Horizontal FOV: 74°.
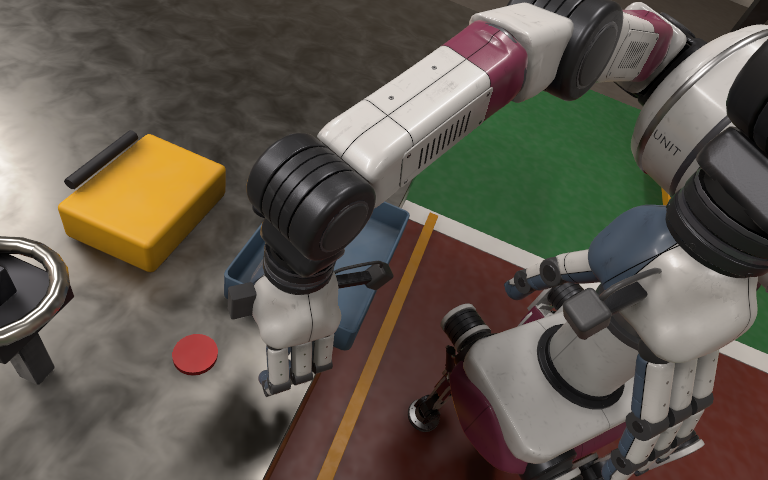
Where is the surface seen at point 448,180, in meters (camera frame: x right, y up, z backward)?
(0.291, 0.268, -2.293)

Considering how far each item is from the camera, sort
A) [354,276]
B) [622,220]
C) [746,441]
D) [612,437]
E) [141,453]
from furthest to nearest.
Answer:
[746,441], [612,437], [141,453], [354,276], [622,220]

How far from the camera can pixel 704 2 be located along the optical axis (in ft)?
17.118

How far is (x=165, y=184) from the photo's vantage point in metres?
0.682

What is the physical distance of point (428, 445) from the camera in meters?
1.469

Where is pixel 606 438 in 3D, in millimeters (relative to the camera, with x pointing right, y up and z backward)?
(474, -423, -1082)

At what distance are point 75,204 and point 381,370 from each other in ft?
3.699

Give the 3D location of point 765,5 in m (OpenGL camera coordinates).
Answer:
(1.626, 0.999, -2.167)

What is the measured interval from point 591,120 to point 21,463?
3.084m

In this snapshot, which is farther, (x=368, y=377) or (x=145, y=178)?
(x=368, y=377)

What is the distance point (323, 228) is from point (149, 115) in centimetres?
65.3

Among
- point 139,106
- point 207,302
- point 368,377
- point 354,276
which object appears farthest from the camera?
point 368,377

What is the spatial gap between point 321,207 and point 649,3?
5.536 metres

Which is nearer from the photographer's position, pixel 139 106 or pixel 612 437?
pixel 139 106

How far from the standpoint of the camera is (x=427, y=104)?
38.5 centimetres

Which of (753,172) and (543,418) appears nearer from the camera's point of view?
(753,172)

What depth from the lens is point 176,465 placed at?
52.0cm

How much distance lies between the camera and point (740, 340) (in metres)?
2.070

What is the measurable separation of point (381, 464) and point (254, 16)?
1187 millimetres

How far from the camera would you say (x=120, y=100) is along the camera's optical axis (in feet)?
2.818

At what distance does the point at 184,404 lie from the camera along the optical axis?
56.1 cm

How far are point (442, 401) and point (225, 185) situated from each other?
953mm

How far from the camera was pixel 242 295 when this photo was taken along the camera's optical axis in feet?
1.391
